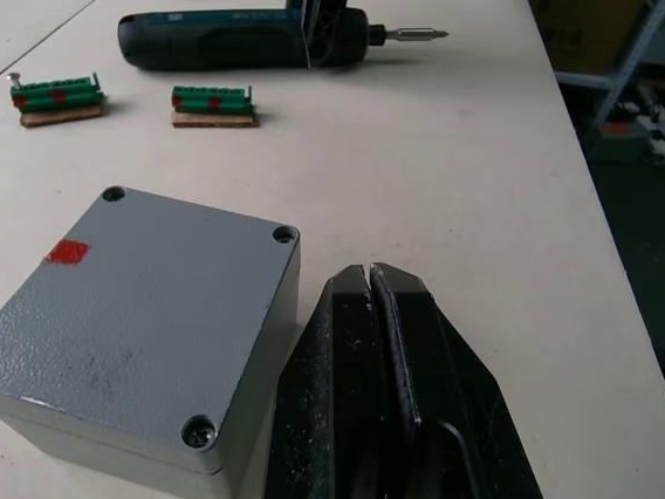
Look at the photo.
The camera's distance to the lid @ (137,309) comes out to 4.8 inches.
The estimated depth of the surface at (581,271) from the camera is 8.5 inches.
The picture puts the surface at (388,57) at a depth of 13.2 inches.
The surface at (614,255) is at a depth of 8.8 inches.
